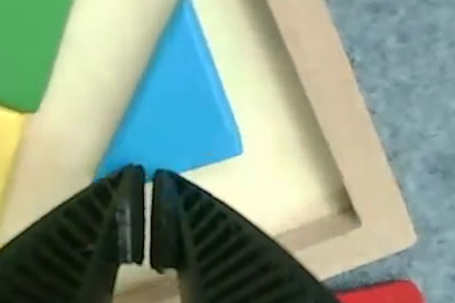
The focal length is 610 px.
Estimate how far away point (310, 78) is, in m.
0.117
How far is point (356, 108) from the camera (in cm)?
12.0
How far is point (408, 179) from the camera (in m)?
0.134
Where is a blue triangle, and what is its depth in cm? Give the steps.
Position in the image: (177, 127)
Opposite edges: (139, 83), (237, 129)
Size in the image = sqrt((237 - 139)^2 + (129 - 83)^2) = 108 px
Physical size: about 2.2 cm
Distance from the camera = focal length * physical size / size in the image = 610 * 2.2 / 108 = 12.4 cm
